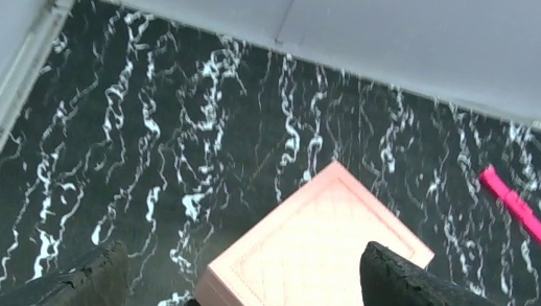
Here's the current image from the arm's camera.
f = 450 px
The camera is separated from point (247, 227) by 61.6 centimeters.
Point (136, 271) lies at roughly 53.5 centimeters from the camera.
The estimated distance from point (489, 86) to point (247, 227) is 57.9 centimeters.
The distance of point (42, 265) from point (136, 271) is about 10.8 centimeters.
